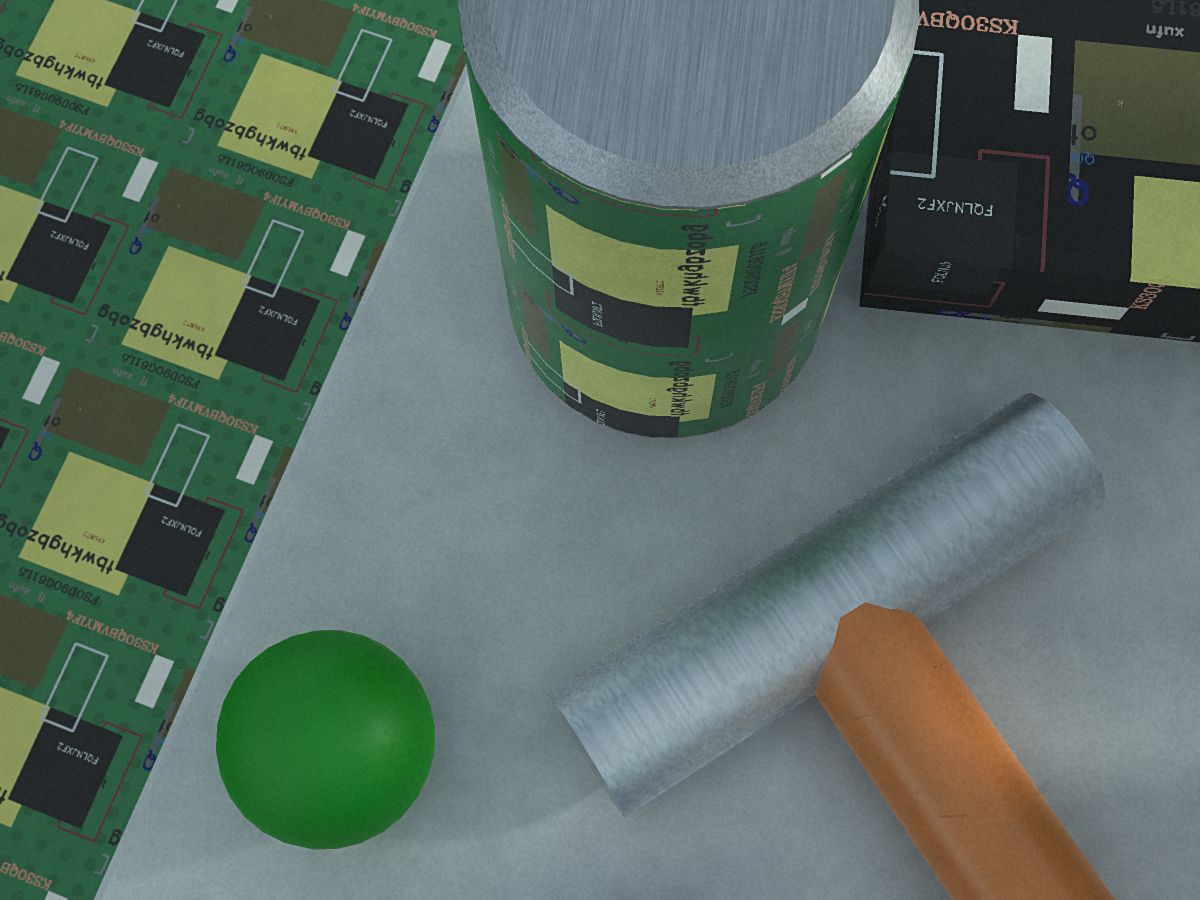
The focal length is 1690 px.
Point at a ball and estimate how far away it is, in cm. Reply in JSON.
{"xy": [325, 739], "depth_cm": 29.1}
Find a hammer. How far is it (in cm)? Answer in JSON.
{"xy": [869, 657], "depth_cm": 30.8}
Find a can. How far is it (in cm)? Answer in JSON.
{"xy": [678, 188], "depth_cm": 23.1}
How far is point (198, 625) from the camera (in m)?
1.249
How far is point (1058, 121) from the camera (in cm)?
33.3
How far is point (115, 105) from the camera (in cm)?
136.6
